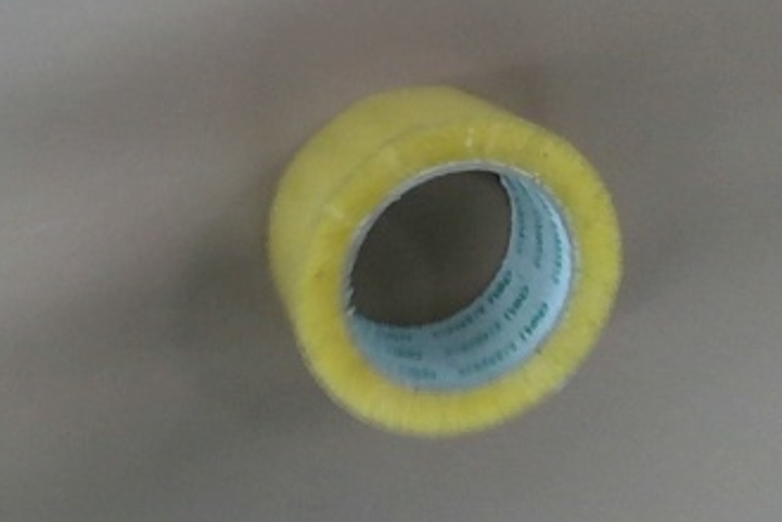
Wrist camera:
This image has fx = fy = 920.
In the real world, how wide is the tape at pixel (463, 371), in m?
Probably around 0.108 m.
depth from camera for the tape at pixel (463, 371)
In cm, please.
Looks like 31.8 cm.
